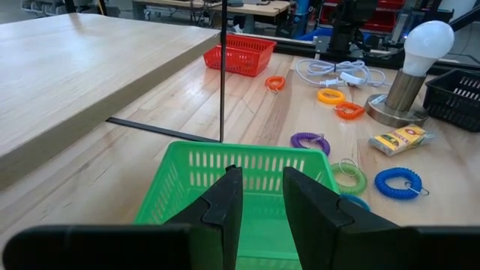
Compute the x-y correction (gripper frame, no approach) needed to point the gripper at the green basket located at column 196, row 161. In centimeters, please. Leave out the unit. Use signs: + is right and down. (-5.8, 5.3)
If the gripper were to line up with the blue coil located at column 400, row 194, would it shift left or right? right
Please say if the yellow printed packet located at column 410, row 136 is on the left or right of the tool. right
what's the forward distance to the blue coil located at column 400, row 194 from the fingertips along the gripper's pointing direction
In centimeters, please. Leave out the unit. 13.6
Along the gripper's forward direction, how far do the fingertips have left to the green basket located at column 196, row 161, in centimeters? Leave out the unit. 13.0
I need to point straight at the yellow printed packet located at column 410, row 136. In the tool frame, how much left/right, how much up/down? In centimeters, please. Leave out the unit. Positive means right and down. (23.1, 6.1)
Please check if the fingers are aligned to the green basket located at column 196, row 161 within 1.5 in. No
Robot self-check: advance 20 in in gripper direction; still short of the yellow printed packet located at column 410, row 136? No
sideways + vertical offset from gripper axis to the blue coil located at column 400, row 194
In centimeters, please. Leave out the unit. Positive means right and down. (16.8, 9.7)
